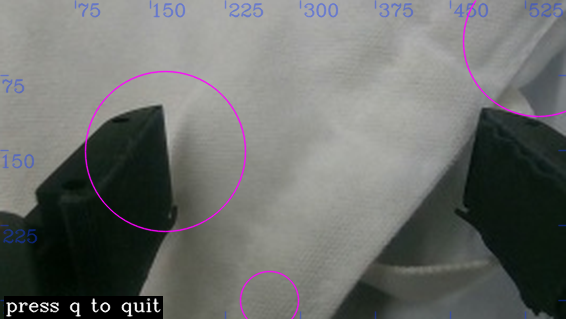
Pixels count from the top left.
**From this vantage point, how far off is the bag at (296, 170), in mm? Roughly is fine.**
94 millimeters.

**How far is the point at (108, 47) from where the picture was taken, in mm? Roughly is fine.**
134 millimeters.

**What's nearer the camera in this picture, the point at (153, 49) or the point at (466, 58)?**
The point at (466, 58).

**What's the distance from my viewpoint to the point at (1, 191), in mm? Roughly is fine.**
109 millimeters.

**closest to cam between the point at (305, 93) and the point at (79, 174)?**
The point at (79, 174).

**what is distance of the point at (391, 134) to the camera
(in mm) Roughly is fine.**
98 millimeters.

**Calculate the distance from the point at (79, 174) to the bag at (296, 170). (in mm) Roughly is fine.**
41 millimeters.

